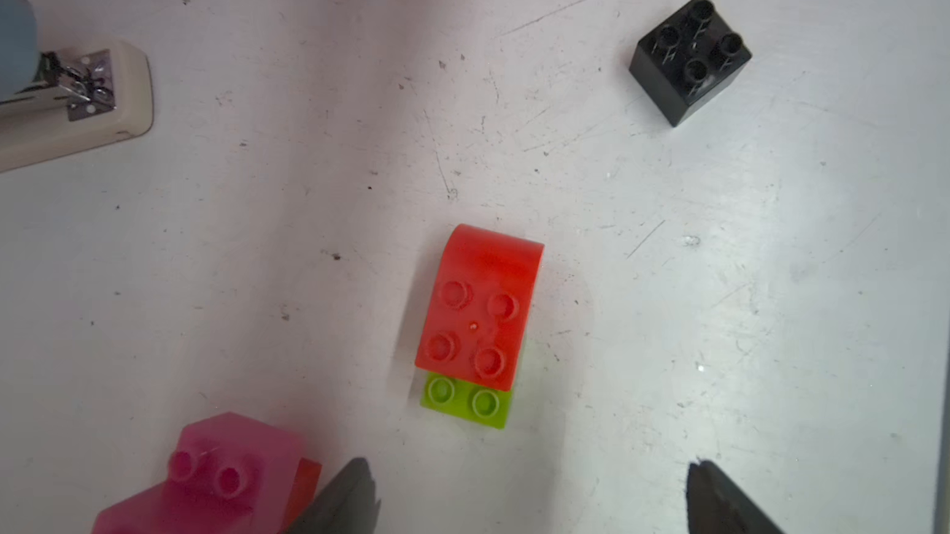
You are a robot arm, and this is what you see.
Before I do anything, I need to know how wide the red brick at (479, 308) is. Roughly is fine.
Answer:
roughly 32mm
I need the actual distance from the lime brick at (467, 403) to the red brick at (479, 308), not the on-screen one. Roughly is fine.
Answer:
roughly 35mm
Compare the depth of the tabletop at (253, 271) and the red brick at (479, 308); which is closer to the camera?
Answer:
the red brick
